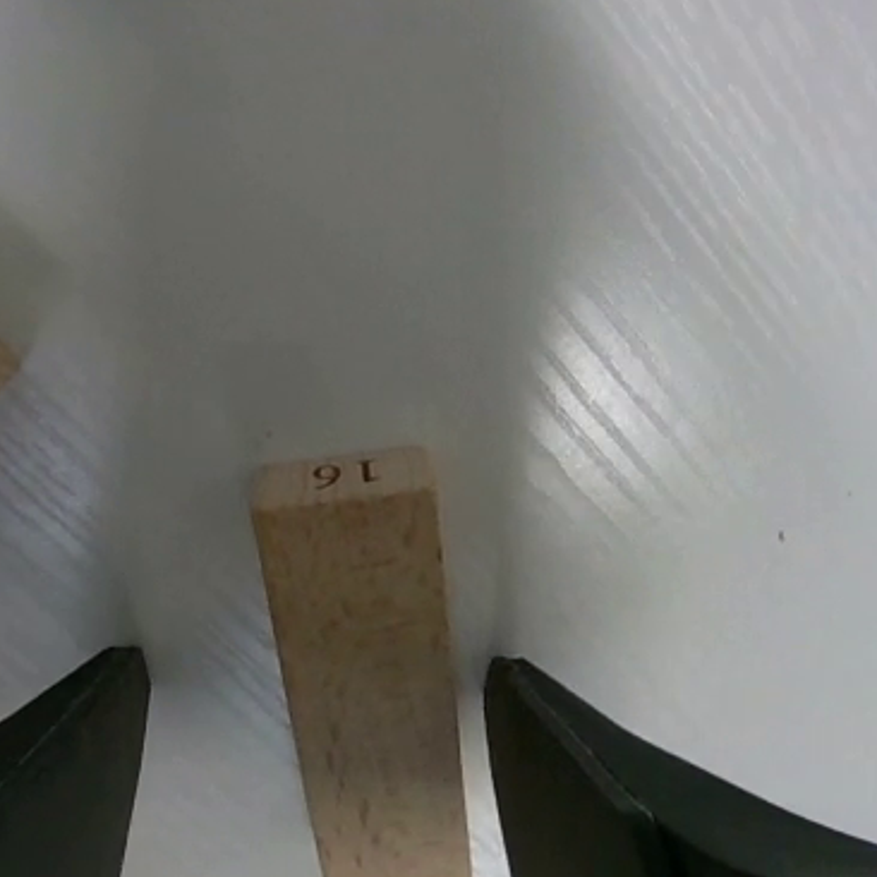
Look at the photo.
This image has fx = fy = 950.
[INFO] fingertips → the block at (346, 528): 4 centimeters
